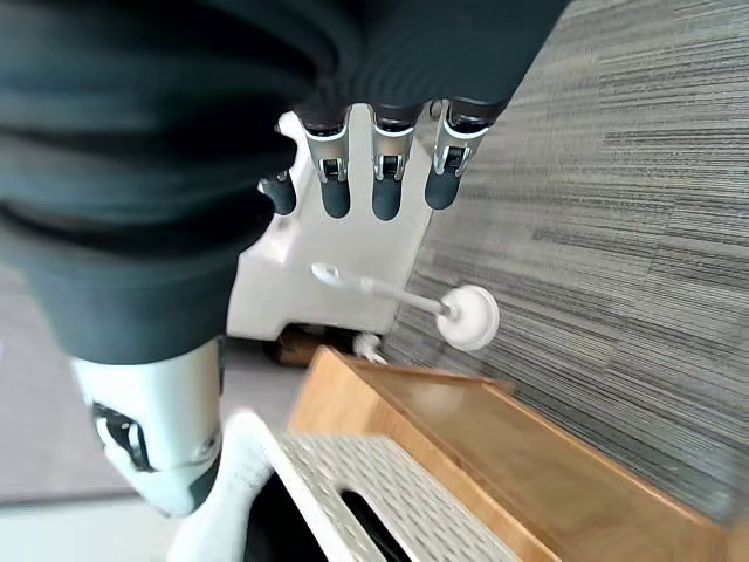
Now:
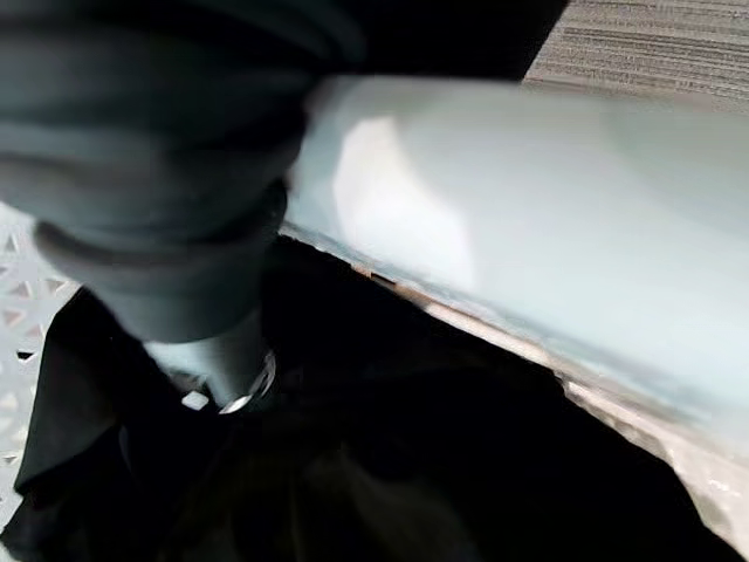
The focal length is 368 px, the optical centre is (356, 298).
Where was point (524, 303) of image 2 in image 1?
out of view
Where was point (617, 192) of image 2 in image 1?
out of view
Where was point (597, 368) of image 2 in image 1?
out of view
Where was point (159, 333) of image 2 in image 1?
on the gripper
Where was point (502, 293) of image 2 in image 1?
out of view
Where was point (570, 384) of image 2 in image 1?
out of view
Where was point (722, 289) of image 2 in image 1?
out of view
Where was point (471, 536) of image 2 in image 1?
out of view
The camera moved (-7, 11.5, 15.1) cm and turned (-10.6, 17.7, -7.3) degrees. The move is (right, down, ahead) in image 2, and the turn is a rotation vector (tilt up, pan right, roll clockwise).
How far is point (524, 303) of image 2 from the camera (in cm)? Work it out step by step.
Match in image 1: out of view, so can't triangulate
Depth by eye ~ 6.4 cm
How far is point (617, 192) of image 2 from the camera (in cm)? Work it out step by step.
Match in image 1: out of view, so can't triangulate
Depth by eye ~ 4.7 cm
